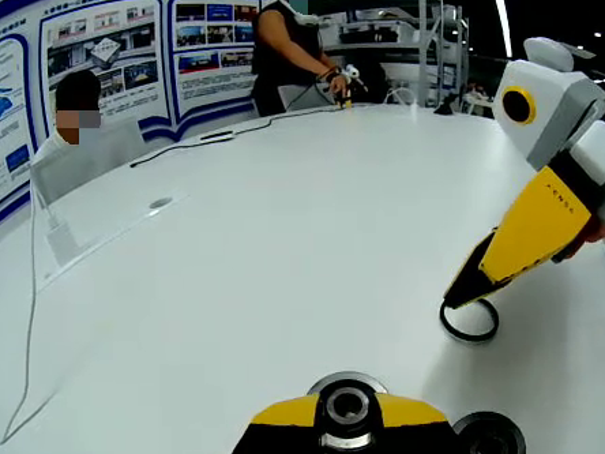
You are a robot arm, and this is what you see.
1. What's the range from the camera to the surface at (299, 210) (centimeters)? Answer in a sentence.
The surface at (299, 210) appears at a camera distance of 33.6 centimeters.
2. depth of the surface at (251, 153) relative to the surface at (349, 451), how much more
I need it in centimeters. Answer in a sentence.
Subtracting the depth of the surface at (349, 451) from that of the surface at (251, 153) gives 53.0 centimeters.
3. Given the surface at (171, 68) and the surface at (357, 348), return the one farther from the camera. Answer in a sentence.
Of the pair the surface at (171, 68) and the surface at (357, 348), the one farther out is the surface at (171, 68).
4. Tell me the distance from the viewpoint to the surface at (533, 409). I need it in centimeters. Answer in a sentence.
Relative to the camera, the surface at (533, 409) sits at a depth of 9.6 centimeters.
5. Please tell me the depth of the surface at (481, 97) as seen from the camera. I need it in centimeters. Answer in a sentence.
The surface at (481, 97) has a depth from the camera of 433.4 centimeters.
6. What is the Euclidean distance between the surface at (171, 68) and the surface at (481, 97) (centimeters)? Answer in a sentence.
In the real scene, the surface at (171, 68) and the surface at (481, 97) are separated by 517.8 centimeters, point to point.
7. Based on this photo, what's the distance between the surface at (349, 451) and the surface at (299, 210) (centimeters)? Answer in a sentence.
As the crow flies, the surface at (349, 451) to the surface at (299, 210) is 26.9 centimeters.
8. Estimate, in the real 3D scene, the distance from the surface at (357, 348) to the surface at (251, 153). I need it in centimeters. Answer in a sentence.
A straight line from the surface at (357, 348) to the surface at (251, 153) would be 54.1 centimeters long.
